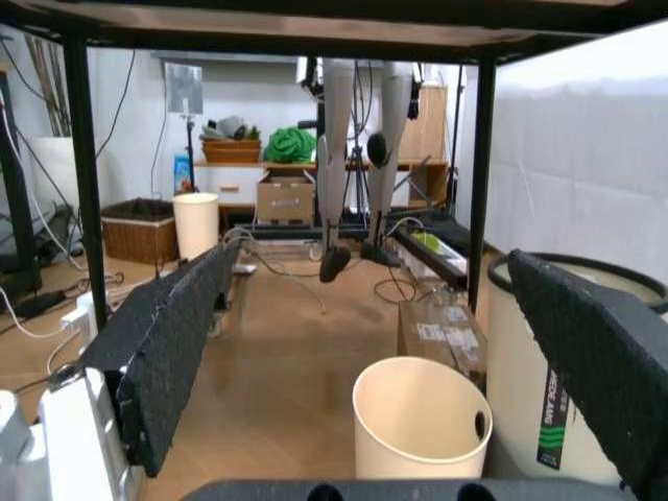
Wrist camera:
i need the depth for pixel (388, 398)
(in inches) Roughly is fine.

The camera is 25 inches from pixel (388, 398).

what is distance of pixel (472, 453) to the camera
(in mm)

It's 447 millimetres away.

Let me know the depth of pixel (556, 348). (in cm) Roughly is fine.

It's roughly 10 centimetres from the lens.

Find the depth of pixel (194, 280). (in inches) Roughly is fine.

It's 4 inches away.

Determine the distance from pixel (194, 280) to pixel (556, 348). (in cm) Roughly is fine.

approx 11 centimetres

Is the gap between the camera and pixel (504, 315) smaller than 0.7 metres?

Yes

